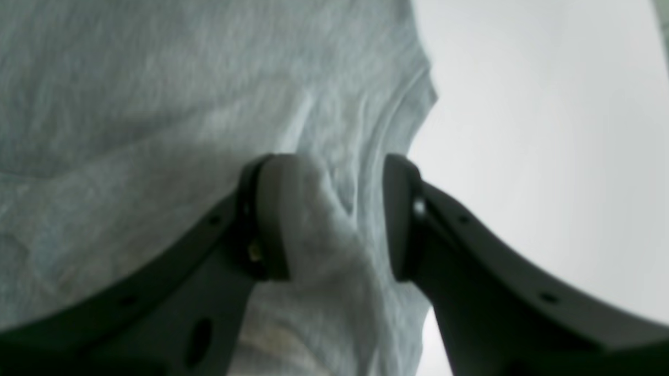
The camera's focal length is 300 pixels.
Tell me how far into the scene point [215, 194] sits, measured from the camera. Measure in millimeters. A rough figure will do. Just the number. 194
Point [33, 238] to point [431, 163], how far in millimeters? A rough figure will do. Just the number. 255
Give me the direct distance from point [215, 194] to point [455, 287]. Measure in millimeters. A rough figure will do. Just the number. 161
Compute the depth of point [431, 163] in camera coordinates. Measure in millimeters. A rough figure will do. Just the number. 208
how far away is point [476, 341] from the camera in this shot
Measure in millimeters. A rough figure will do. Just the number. 67
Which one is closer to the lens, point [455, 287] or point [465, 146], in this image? point [455, 287]
